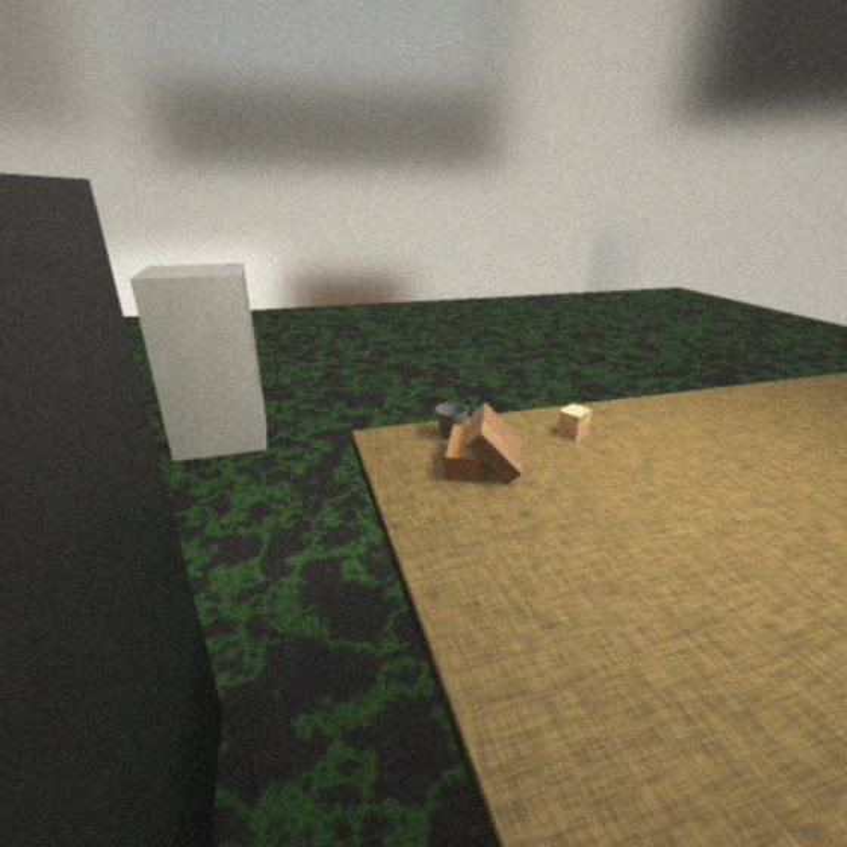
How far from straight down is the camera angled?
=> About 65 deg
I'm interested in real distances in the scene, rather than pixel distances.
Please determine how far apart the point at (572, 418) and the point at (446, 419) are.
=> About 21.8 centimetres
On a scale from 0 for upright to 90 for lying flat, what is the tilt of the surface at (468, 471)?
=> About 0 deg
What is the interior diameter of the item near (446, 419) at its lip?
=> About 5.3 centimetres
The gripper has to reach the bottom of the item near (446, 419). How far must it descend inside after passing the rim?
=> About 4.9 centimetres
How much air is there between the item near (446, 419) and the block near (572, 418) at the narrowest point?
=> About 16.3 centimetres
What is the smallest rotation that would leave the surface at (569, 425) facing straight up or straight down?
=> About 89 deg
